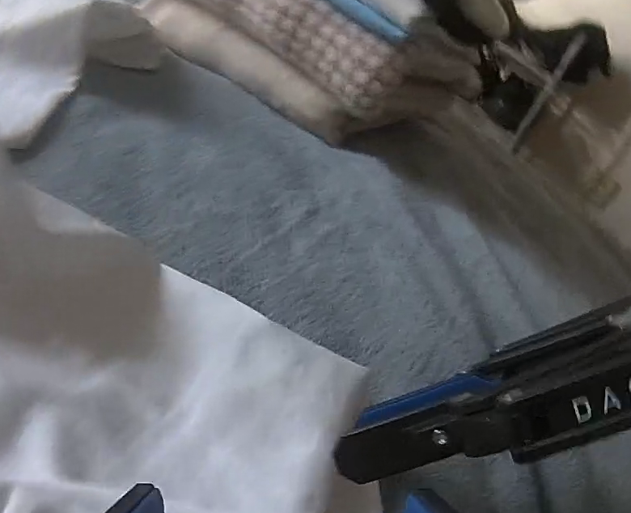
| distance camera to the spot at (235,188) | 0.3 m |
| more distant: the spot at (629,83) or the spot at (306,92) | the spot at (629,83) |
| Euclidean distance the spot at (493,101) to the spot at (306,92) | 1.0 m |
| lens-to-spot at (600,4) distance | 1.2 m |
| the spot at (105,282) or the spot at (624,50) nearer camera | the spot at (105,282) |
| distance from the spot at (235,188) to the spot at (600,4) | 1.3 m |
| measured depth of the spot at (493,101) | 1.3 m |
